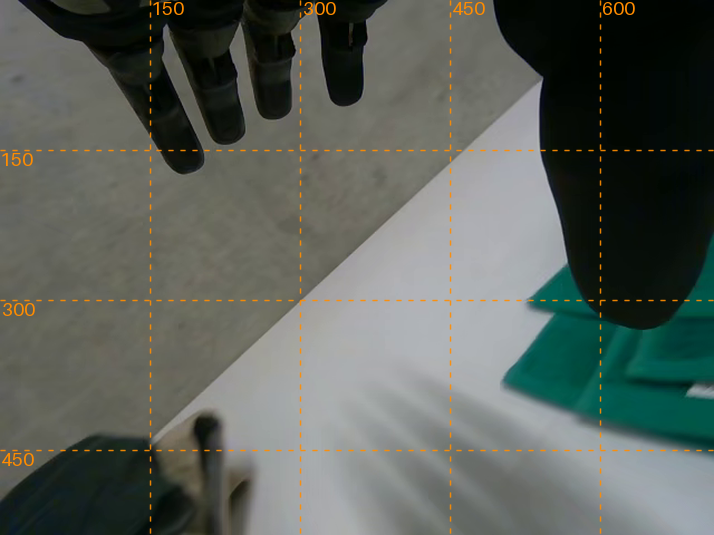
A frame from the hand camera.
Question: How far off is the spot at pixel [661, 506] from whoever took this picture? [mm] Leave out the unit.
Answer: 183

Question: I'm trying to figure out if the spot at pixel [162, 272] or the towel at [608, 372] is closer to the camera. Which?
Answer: towel at [608, 372]

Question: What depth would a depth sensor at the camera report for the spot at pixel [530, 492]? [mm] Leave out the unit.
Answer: 224

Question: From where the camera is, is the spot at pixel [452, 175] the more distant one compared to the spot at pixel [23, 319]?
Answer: yes

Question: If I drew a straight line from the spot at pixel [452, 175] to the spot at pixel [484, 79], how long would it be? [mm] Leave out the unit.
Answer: 254

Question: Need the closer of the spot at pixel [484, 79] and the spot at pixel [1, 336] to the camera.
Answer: spot at pixel [1, 336]

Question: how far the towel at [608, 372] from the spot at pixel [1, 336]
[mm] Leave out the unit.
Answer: 711

